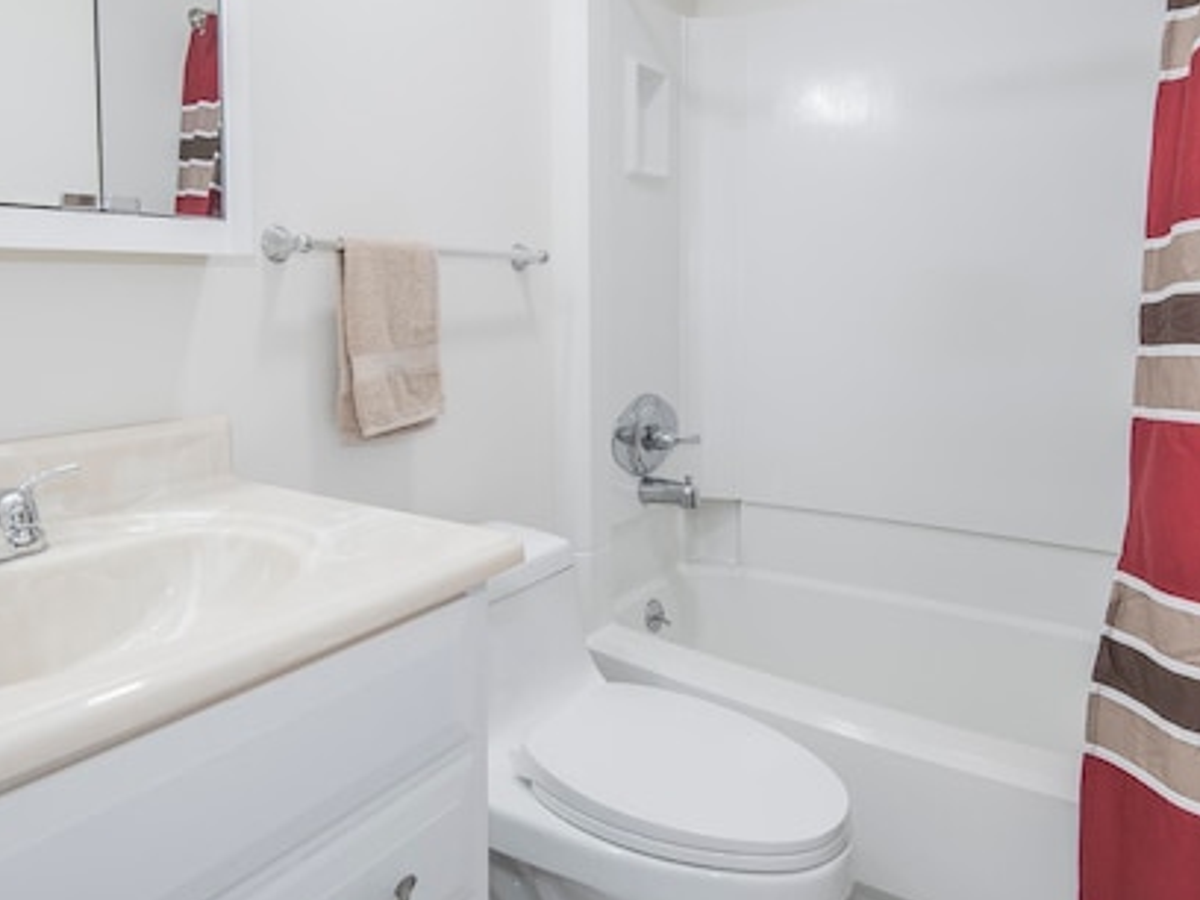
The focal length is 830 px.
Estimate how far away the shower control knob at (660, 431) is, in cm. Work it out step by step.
Edges: (615, 462), (676, 411)
Real size ≈ 18.8 cm
Size in pixels = √((676 - 615)² + (462 - 411)²) = 80 px
Distance from the camera = focal length · real size / size in pixels = 830 · 18.8 / 80 = 195.1 cm
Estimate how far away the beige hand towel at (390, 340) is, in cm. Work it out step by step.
Edges: (384, 242), (386, 436)
Real size ≈ 31.5 cm
Size in pixels = √((386 - 384)² + (436 - 242)²) = 194 px
Distance from the camera = focal length · real size / size in pixels = 830 · 31.5 / 194 = 134.8 cm
